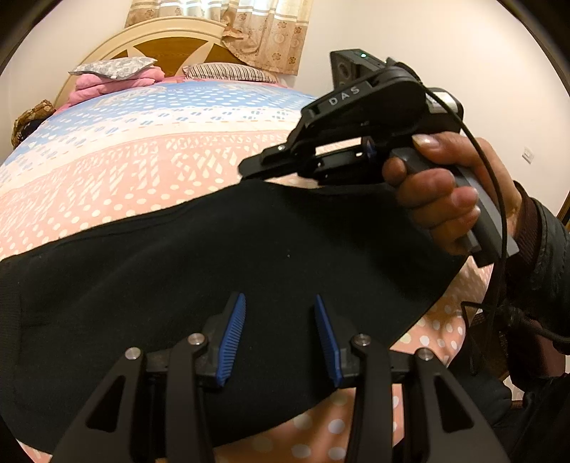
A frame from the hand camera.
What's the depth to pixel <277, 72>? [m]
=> 1.554 m
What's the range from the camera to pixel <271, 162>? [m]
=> 0.182 m
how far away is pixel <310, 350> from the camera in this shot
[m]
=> 0.121 m
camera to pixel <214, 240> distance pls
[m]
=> 0.149 m
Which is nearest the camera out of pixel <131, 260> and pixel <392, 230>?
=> pixel <131, 260>
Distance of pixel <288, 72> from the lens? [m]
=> 1.598 m
